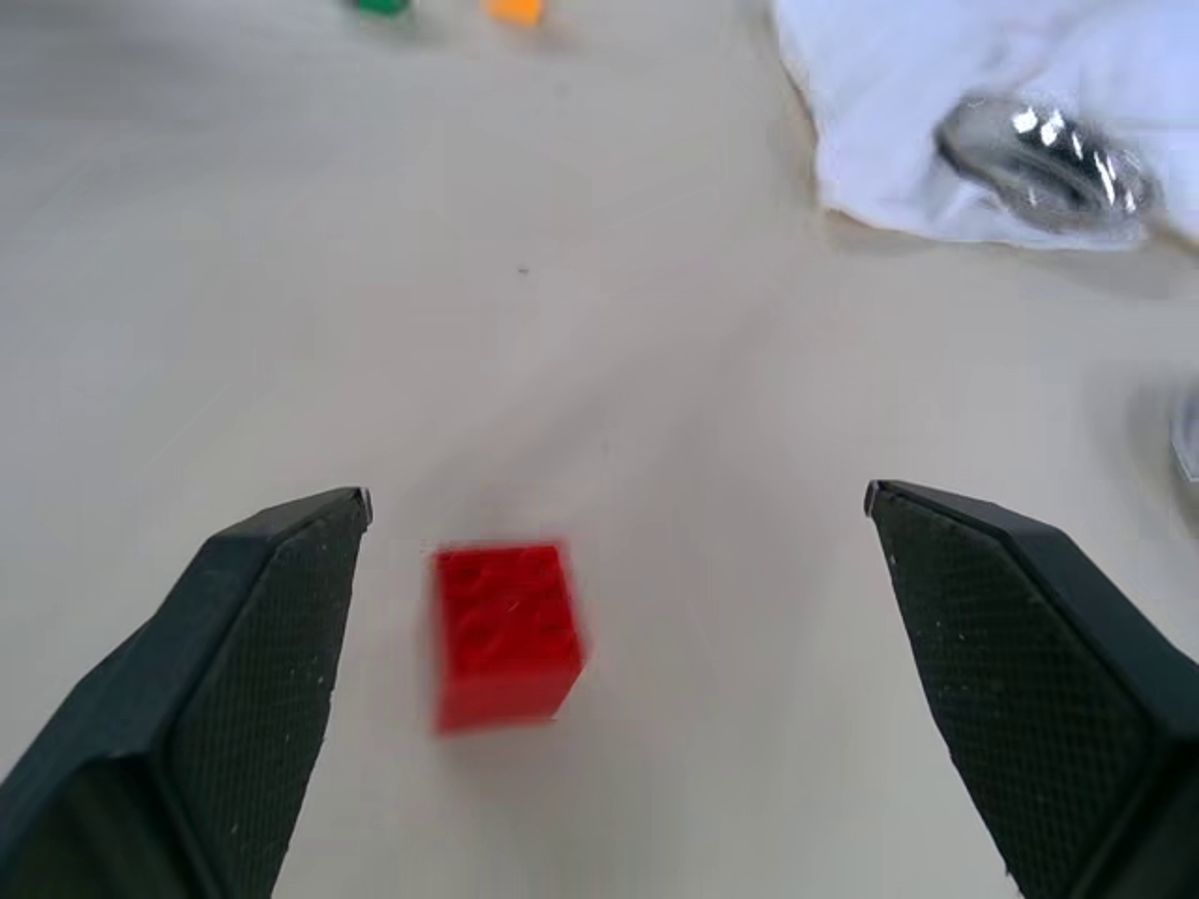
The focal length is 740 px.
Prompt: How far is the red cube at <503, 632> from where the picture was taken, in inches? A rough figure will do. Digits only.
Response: 6

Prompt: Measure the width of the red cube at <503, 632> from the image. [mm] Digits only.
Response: 32

